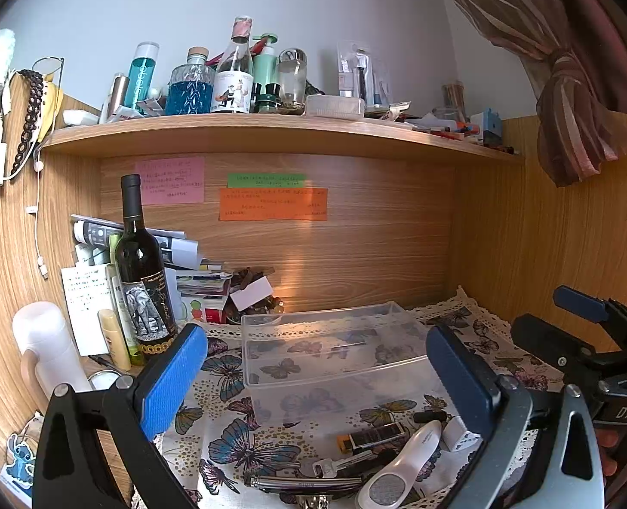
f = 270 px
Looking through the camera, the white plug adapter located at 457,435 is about 20.0 centimeters away.
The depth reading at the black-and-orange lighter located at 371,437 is 23.1 centimeters.
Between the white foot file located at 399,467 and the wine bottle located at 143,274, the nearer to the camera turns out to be the white foot file.
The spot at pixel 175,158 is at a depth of 41.4 centimeters.
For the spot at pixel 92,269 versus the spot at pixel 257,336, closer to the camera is the spot at pixel 92,269.
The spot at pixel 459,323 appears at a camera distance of 48.4 centimeters.
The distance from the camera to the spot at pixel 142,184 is 41.0 centimeters.
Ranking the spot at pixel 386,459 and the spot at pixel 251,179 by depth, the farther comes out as the spot at pixel 251,179.
